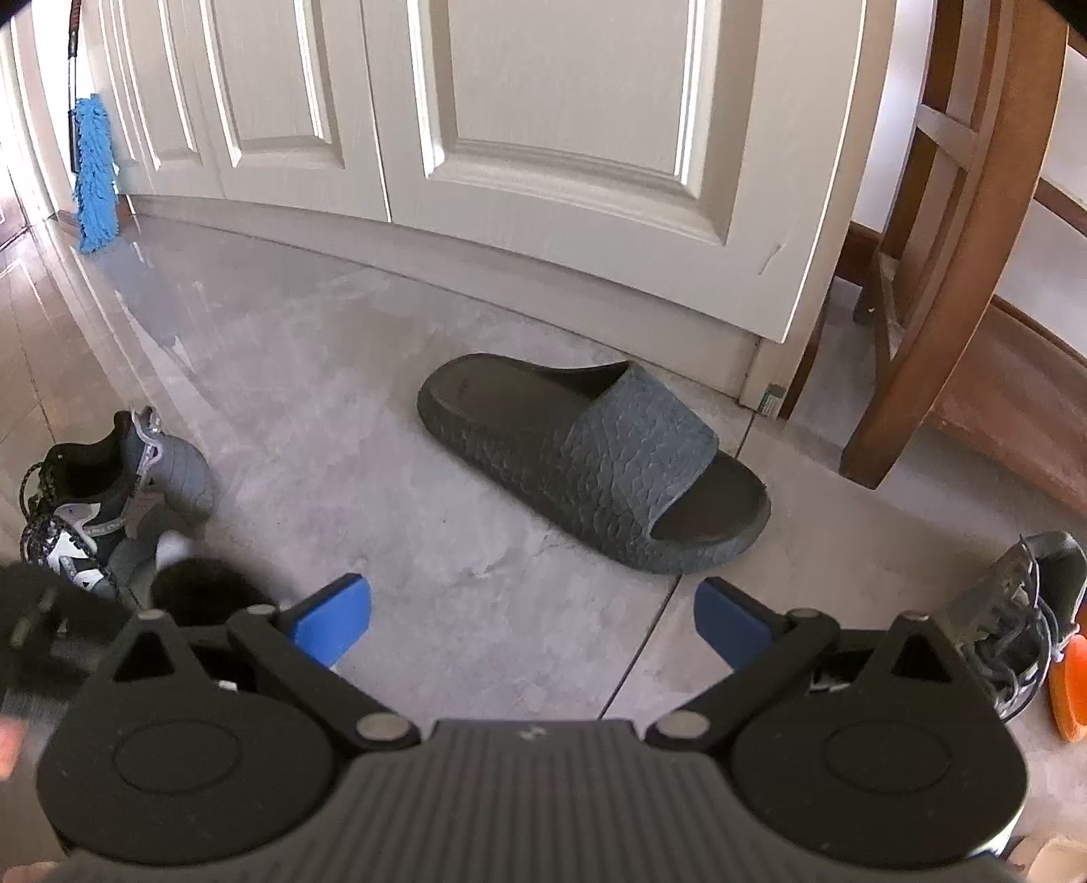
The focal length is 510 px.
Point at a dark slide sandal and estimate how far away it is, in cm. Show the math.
Position in the image: (598, 449)
Edge pixels: (549, 518), (650, 375)
Size in pixels = √((650 - 549)² + (518 - 375)²) = 175 px
Physical size ≈ 11.5 cm
Distance from the camera = focal length · physical size / size in pixels = 510 · 11.5 / 175 = 33.5 cm
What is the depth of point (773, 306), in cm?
32.7
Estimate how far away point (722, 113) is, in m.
0.253
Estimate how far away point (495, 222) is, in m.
0.412
